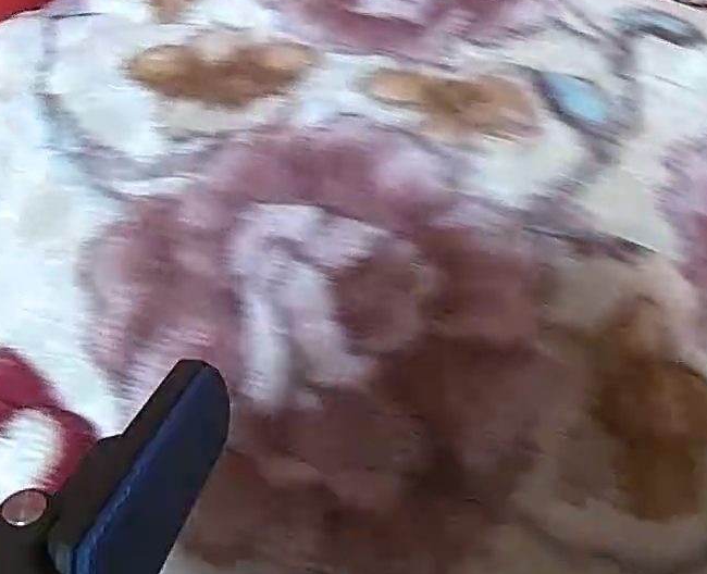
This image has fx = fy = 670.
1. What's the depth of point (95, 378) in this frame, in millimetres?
166 mm
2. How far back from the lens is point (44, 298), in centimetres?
18 cm
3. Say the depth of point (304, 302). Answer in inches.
7 in
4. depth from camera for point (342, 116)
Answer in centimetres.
21 cm
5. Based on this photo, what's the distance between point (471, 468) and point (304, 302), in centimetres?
6 cm
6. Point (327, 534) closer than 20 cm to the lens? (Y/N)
Y
